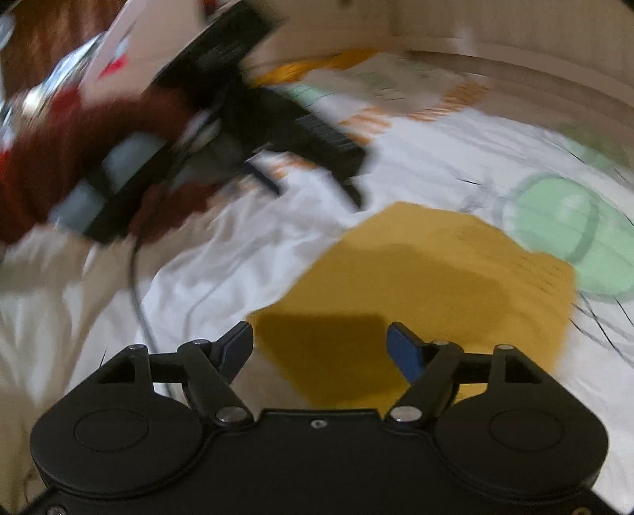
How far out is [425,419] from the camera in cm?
5.4

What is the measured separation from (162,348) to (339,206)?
0.789 ft

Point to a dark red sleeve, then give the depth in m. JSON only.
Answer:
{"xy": [79, 134], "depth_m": 0.100}

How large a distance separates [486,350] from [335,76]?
777 millimetres

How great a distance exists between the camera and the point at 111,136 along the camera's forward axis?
11.1 cm

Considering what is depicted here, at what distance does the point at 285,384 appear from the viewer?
0.172 metres

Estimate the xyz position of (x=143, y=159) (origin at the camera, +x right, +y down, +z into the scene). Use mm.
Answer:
(-88, -50, 122)

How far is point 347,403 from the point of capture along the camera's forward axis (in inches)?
6.17

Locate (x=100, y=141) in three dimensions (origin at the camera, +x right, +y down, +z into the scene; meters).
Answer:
(-0.109, -0.059, 0.108)

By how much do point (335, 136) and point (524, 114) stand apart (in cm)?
78.0

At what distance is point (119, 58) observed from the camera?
0.523 m

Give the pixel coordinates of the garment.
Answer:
(428, 277)

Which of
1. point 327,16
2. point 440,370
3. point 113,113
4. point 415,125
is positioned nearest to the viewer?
point 440,370

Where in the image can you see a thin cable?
(135, 299)

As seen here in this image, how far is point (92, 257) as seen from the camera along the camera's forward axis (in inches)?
8.96

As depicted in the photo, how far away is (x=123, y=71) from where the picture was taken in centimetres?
55.2

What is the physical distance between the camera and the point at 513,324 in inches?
6.43

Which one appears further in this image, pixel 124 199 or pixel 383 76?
pixel 383 76

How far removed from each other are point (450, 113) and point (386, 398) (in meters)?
0.705

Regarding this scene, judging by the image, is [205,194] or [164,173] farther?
[205,194]
